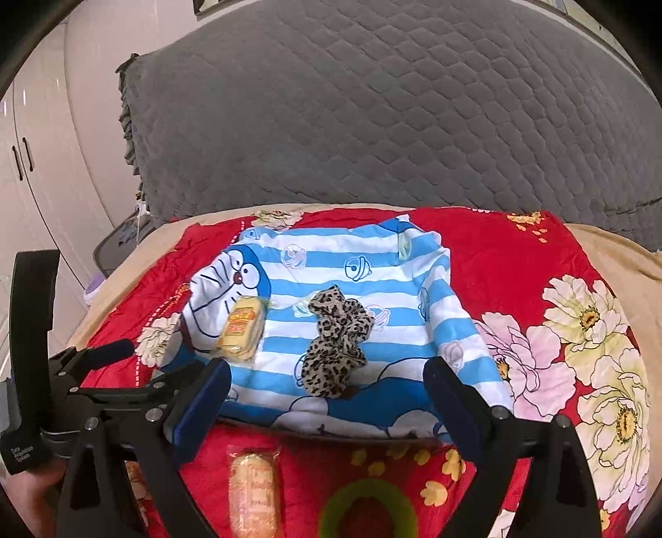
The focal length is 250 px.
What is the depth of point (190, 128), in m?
0.473
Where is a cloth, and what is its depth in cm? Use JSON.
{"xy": [372, 264], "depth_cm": 32.7}
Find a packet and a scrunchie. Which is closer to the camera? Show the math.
Packet: pixel (241, 330), depth ≈ 26.2 cm
Scrunchie: pixel (334, 343), depth ≈ 23.5 cm
Comparison: 23.5 < 26.2
Closer to the camera: scrunchie
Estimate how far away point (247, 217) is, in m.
0.494
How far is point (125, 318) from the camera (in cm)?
32.8
